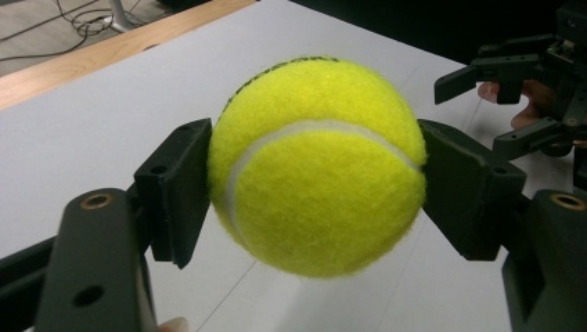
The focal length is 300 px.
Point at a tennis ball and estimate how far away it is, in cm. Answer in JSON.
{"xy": [316, 158], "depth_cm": 7.5}
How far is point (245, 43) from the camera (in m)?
0.432
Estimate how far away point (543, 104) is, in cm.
28.7
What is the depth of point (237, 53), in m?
0.411
